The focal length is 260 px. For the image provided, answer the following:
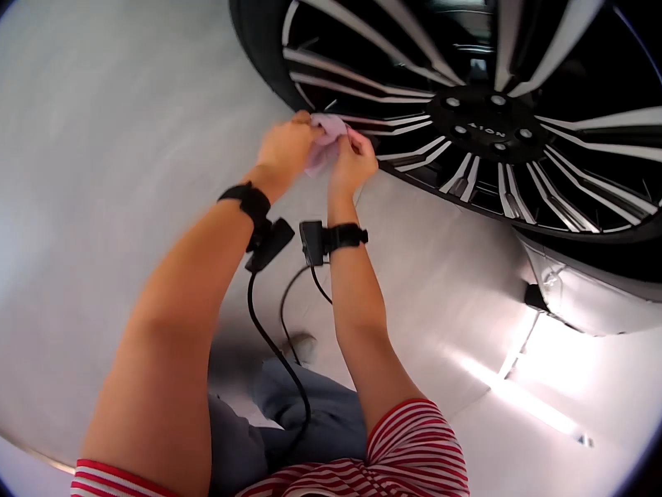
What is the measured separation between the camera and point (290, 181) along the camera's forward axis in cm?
31.1

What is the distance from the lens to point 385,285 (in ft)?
2.39

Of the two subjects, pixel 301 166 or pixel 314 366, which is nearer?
pixel 301 166

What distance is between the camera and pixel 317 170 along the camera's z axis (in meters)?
0.46

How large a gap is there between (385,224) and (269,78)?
443 mm

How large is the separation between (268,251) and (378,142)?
314mm

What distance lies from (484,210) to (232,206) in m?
0.52

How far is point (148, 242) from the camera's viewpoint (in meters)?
0.34

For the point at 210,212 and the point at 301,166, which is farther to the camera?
the point at 301,166

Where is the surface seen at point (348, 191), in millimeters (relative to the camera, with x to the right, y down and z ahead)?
(27, -86, 383)

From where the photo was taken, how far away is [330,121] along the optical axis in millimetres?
357

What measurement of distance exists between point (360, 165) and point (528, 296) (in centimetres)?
344.3

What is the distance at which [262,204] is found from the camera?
266 millimetres

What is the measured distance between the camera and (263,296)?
1.710 feet

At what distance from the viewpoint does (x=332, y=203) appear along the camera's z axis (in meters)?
0.39

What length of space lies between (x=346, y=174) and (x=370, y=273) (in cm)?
15.4

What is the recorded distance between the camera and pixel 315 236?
0.38 metres

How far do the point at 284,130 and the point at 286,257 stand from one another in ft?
0.95

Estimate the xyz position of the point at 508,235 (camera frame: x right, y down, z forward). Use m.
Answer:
(1.040, -0.074, 1.220)

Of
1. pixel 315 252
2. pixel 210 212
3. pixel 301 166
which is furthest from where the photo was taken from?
pixel 315 252

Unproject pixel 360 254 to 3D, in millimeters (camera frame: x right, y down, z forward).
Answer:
(44, 8, 369)

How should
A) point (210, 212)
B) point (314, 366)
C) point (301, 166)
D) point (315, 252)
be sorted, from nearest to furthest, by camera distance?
point (210, 212) → point (301, 166) → point (315, 252) → point (314, 366)
